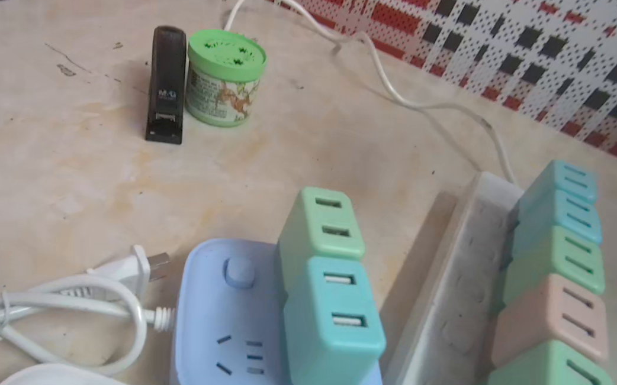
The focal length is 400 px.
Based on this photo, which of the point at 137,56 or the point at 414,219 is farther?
the point at 137,56

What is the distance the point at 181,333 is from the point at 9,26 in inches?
14.93

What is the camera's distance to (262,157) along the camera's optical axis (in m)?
0.342

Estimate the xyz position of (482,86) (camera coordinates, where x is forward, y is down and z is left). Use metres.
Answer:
(0.666, -0.135, -0.234)

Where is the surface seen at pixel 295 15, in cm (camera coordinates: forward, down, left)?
(62.9, -23.8, 2.7)

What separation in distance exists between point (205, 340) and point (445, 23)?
594 millimetres

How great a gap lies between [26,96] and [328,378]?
312mm

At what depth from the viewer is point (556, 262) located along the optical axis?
0.718 ft

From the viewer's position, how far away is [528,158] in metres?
0.499

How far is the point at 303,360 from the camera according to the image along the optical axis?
150 mm

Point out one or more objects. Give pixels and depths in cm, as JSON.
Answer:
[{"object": "canister", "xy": [223, 80], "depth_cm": 32.8}, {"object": "stapler", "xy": [167, 87], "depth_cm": 30.3}]

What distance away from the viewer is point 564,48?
2.027 feet

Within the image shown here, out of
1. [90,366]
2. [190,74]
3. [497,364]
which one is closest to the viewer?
[90,366]

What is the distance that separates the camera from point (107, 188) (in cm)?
25.4

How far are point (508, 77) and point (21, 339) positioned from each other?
2.178ft

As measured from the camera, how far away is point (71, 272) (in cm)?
19.8

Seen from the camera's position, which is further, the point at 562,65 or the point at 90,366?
the point at 562,65

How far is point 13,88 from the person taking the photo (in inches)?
11.73
